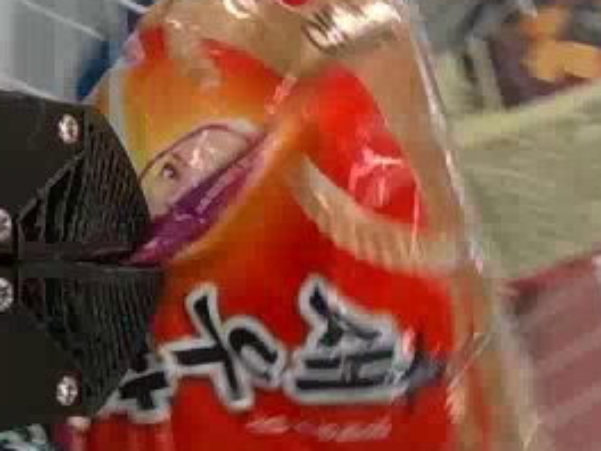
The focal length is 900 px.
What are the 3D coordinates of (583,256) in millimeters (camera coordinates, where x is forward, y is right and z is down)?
(364, 118, 13)

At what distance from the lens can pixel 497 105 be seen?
391 millimetres

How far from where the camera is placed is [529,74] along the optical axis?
1.284 ft

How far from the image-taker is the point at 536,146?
1.236 feet

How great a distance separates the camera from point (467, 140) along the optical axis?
39.0cm

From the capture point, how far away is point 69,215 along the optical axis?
158 millimetres

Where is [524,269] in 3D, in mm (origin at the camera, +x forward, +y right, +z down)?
(372, 95, 19)

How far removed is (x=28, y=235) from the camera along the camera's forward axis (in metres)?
0.15

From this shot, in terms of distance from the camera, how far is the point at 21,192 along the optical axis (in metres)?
0.14

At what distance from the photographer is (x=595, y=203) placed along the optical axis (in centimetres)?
36.2

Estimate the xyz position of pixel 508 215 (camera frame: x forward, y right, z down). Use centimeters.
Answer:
(37.6, 8.9, -0.5)

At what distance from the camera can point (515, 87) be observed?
39.1 centimetres
